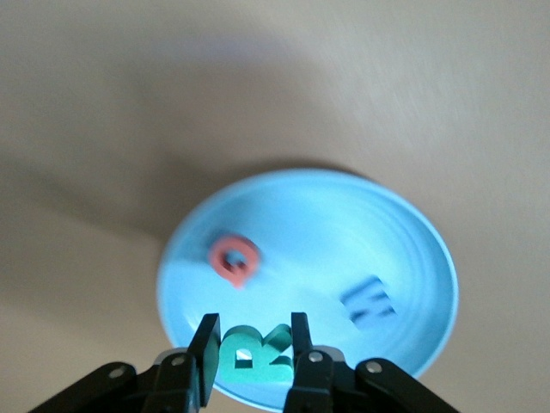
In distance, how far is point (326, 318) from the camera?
0.246m

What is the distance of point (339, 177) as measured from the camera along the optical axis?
7.36 inches

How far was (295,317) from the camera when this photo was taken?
149 millimetres

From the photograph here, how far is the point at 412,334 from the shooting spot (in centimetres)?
24.1

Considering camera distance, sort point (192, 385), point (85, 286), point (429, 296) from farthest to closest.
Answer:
point (85, 286) → point (429, 296) → point (192, 385)

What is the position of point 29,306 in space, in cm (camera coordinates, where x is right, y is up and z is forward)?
(-19.5, -7.8, 26.0)

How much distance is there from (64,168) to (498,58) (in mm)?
269

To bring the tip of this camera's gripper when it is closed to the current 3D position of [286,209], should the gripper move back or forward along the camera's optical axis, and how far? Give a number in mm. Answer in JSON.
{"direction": "forward", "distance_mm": 52}

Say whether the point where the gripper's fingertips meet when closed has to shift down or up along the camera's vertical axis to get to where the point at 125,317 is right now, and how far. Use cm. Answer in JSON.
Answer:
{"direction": "down", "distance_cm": 2.7}

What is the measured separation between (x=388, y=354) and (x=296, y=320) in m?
0.143

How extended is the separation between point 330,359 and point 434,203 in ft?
0.462

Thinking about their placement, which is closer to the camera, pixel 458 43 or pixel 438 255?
pixel 458 43

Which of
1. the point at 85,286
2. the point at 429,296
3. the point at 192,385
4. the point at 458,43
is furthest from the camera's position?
the point at 85,286

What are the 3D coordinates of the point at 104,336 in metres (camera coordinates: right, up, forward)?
(-0.140, -0.105, 0.268)

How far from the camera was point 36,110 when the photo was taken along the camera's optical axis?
20.2 centimetres

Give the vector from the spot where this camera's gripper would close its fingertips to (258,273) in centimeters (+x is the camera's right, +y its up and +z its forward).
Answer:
(-0.2, 1.4, 7.1)

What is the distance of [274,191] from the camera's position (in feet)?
0.679

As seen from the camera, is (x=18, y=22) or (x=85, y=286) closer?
(x=18, y=22)

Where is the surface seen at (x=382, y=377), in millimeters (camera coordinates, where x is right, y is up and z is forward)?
(33, -53, 103)

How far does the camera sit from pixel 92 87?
0.196 meters

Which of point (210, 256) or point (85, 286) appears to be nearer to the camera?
point (210, 256)

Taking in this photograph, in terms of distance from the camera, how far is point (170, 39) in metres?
0.185

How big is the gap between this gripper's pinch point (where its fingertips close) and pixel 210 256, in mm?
76

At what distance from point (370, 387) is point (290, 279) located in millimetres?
137

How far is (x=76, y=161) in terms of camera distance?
21.4cm

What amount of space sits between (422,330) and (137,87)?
248mm

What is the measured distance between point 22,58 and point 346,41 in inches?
7.32
